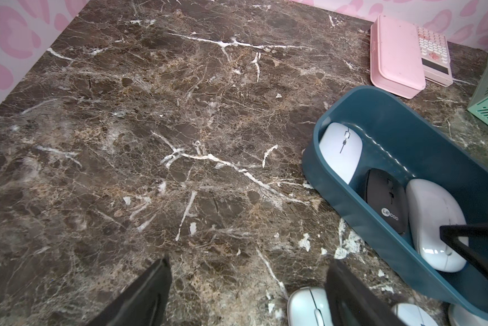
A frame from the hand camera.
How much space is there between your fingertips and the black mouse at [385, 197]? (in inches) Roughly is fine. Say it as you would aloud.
Nine inches.
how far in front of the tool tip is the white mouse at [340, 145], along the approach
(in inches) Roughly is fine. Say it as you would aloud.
Seven inches.
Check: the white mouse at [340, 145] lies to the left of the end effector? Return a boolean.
False
